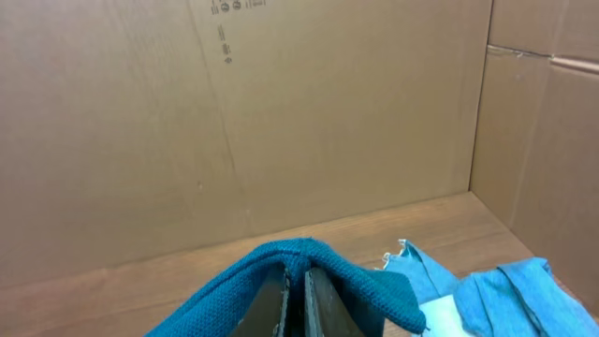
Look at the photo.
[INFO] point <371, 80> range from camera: 715 millimetres.
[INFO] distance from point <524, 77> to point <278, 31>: 526 millimetres.
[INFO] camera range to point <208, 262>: 852 millimetres.
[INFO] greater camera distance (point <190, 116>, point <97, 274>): Point <97, 274>.
